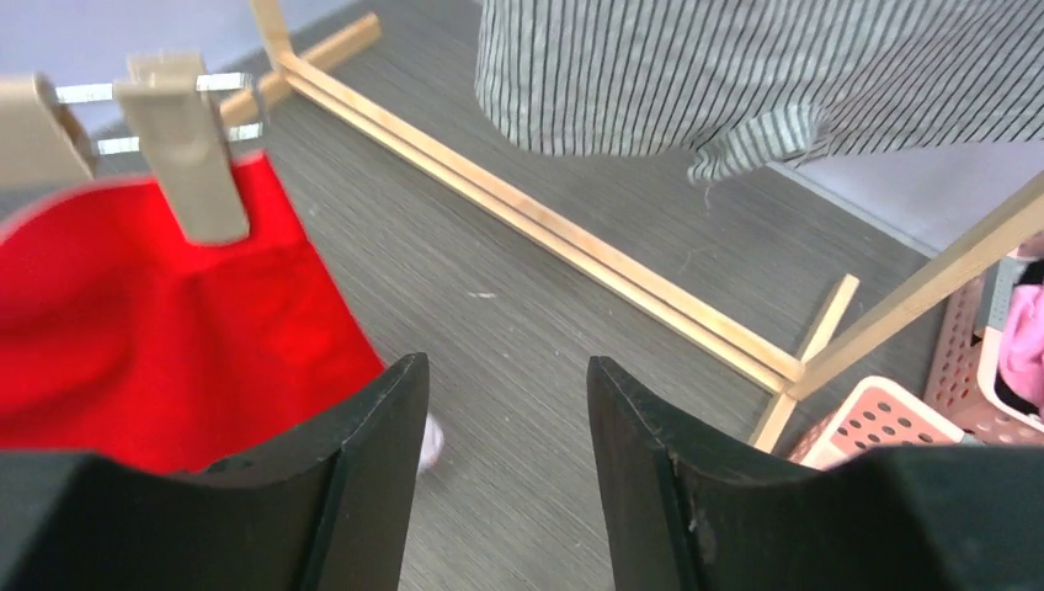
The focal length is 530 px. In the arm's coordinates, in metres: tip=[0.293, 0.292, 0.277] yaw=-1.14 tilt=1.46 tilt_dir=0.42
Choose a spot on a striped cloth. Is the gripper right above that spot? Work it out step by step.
Striped cloth: pixel (758, 83)
Going straight down, the gripper lands at: (488, 537)
Error right in the image ≈ 0.119 m
Error up in the image ≈ 0.157 m
Image right, in the arm's axes = (cos(yaw), sin(yaw)) = (cos(-1.14), sin(-1.14)) = (0.418, -0.909)
Image up, in the arm's axes = (-sin(yaw), cos(yaw)) = (0.909, 0.418)
Move = error right × image right + error up × image up = 0.119 × (0.418, -0.909) + 0.157 × (0.909, 0.418) = (0.192, -0.043) m
Goal = tip + move = (0.293, 0.292) + (0.192, -0.043) = (0.485, 0.249) m
Length of the move = √(0.192² + (-0.043)²) = 0.197 m
Lined up (within 0.02 m)? 0.197 ≥ 0.02, so no
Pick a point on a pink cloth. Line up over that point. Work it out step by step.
Pink cloth: pixel (1023, 326)
Going straight down, the gripper lands at: (488, 537)
Error right in the image ≈ 0.389 m
Error up in the image ≈ 0.130 m
Image right, in the arm's axes = (cos(yaw), sin(yaw)) = (cos(-1.14), sin(-1.14)) = (0.418, -0.909)
Image up, in the arm's axes = (-sin(yaw), cos(yaw)) = (0.909, 0.418)
Move = error right × image right + error up × image up = 0.389 × (0.418, -0.909) + 0.130 × (0.909, 0.418) = (0.281, -0.299) m
Goal = tip + move = (0.293, 0.292) + (0.281, -0.299) = (0.574, -0.007) m
Length of the move = √(0.281² + (-0.299)²) = 0.410 m
Already lined up (within 0.02 m)? 0.410 ≥ 0.02, so no
